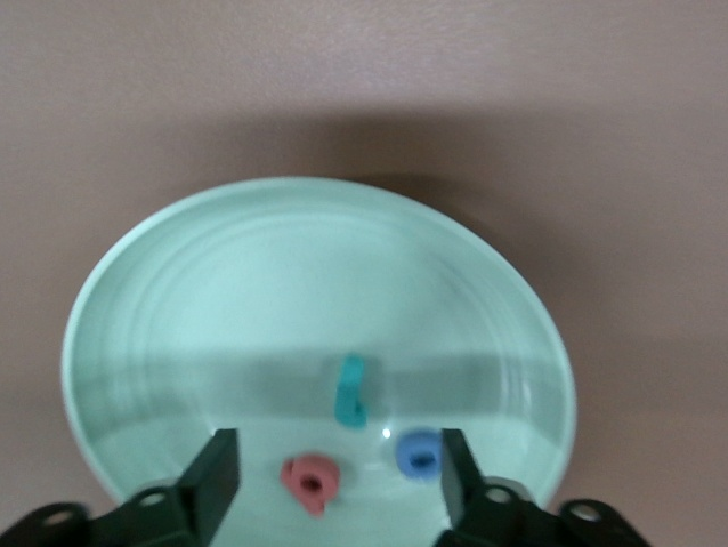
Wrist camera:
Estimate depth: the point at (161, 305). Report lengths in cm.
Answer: 17.8 centimeters
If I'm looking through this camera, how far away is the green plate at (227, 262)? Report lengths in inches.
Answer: 6.8 inches
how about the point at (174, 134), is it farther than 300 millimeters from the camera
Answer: No
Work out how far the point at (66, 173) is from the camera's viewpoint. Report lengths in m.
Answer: 0.166 meters
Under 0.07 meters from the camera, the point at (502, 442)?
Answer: No
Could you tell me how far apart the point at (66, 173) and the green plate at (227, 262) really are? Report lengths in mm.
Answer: 68 millimeters
